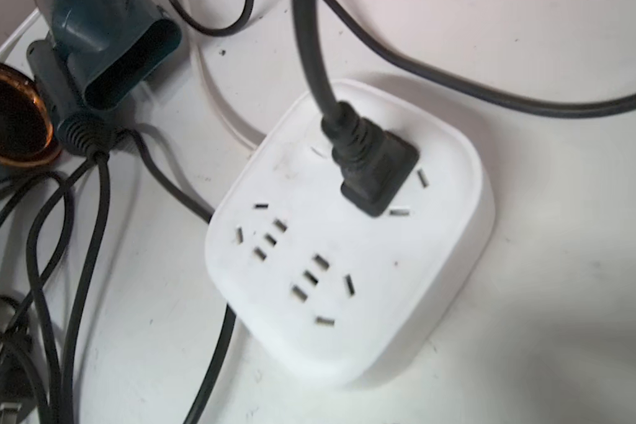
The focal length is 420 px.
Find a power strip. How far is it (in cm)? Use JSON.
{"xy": [339, 283], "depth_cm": 14.1}
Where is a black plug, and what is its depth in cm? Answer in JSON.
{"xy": [376, 159], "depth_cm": 13.0}
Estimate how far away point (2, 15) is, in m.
0.474
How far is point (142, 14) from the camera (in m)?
0.247
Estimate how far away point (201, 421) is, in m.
0.180
